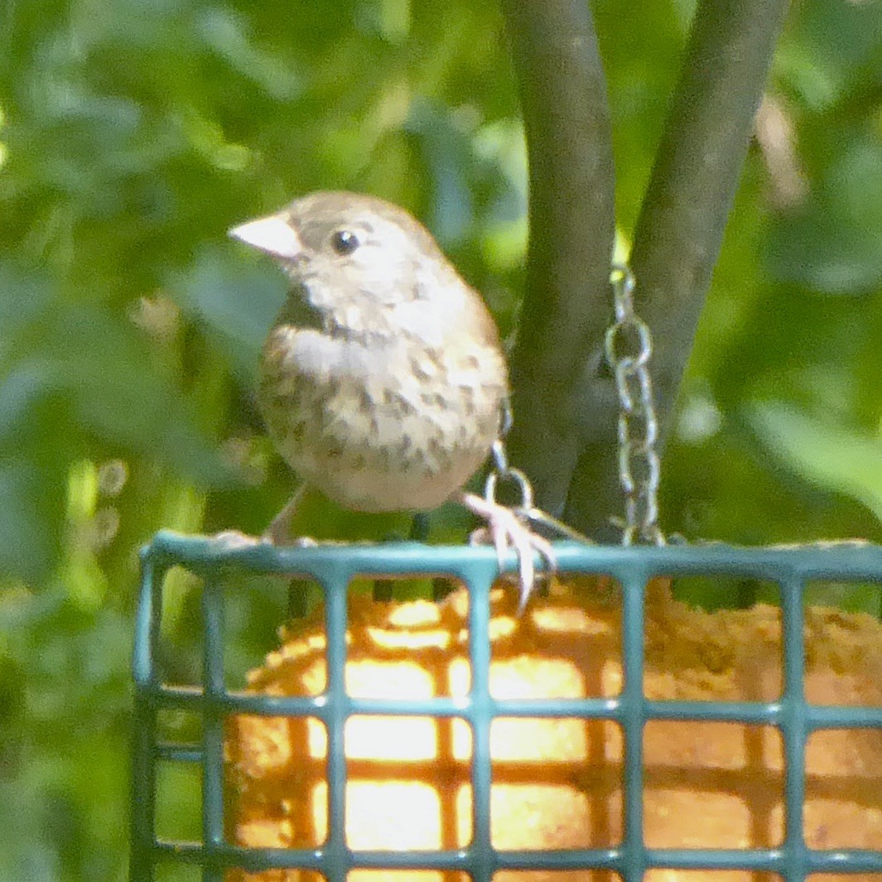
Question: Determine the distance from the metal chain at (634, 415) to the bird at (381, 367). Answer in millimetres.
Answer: 44

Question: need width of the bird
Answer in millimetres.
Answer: 42

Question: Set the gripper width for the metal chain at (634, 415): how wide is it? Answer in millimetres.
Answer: 6

